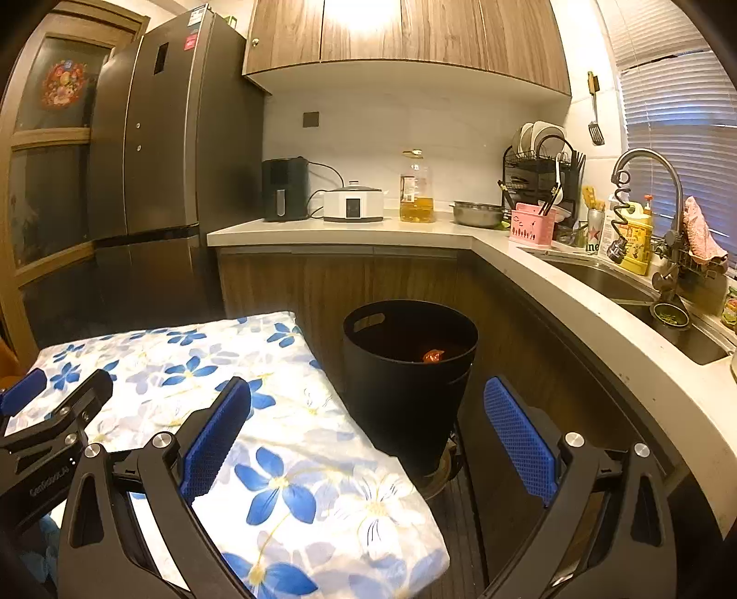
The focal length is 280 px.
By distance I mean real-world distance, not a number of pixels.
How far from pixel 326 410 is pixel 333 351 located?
2.400ft

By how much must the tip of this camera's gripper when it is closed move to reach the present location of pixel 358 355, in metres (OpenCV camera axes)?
(-0.012, 0.037, 0.260)

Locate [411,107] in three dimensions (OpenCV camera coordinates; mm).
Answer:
(233, -1012, 1216)

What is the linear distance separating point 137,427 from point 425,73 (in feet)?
4.953

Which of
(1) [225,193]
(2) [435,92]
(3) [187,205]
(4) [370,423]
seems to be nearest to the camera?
(4) [370,423]

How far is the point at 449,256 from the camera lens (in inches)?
37.15

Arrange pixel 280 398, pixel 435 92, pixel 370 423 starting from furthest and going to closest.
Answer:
pixel 435 92
pixel 370 423
pixel 280 398

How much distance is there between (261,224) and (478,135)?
3.897ft

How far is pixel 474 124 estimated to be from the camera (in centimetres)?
121.8

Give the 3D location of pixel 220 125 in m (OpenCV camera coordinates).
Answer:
(-0.593, -0.720, 0.878)

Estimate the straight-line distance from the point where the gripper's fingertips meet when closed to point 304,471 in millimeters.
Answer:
217

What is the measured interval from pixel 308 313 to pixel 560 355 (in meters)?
0.855

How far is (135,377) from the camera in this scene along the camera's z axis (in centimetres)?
36.5

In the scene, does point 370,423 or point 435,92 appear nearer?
point 370,423

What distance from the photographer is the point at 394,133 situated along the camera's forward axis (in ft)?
4.190

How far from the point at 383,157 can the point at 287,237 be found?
29.07 inches

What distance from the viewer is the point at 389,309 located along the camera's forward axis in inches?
21.91

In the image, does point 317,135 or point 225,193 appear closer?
point 225,193

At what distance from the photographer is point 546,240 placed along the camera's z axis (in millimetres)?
776

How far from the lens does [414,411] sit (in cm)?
38.7

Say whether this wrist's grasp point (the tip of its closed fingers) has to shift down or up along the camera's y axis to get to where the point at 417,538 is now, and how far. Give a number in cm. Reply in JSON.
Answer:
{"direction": "down", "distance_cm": 18.8}

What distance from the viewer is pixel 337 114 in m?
1.250

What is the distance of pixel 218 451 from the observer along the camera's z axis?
8.0cm

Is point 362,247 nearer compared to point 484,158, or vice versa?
point 362,247

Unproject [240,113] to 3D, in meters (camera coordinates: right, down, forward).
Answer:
(-0.578, -0.869, 1.004)

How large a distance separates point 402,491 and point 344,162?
4.711 ft

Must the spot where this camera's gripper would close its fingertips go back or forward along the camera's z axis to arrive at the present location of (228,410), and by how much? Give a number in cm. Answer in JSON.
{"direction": "back", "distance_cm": 3.8}
